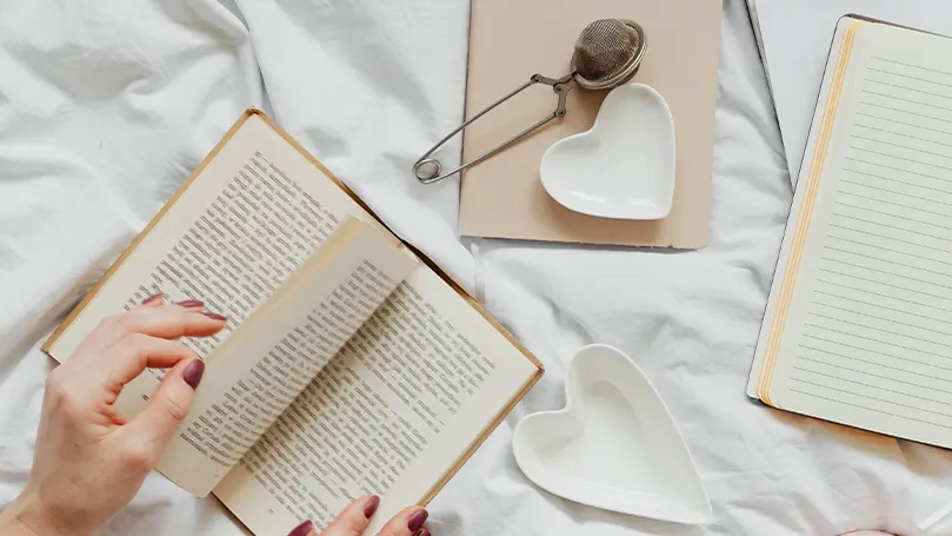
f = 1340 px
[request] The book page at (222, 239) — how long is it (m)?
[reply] Approximately 0.172 m
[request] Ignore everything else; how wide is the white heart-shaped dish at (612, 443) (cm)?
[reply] Approximately 10.1 cm
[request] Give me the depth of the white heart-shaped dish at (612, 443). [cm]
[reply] Approximately 75.0 cm
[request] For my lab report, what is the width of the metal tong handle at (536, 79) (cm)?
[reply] Approximately 2.4 cm
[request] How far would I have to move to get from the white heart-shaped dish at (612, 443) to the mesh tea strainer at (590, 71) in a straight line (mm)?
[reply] Approximately 207 mm
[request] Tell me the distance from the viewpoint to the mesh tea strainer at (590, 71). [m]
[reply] Approximately 0.727 m
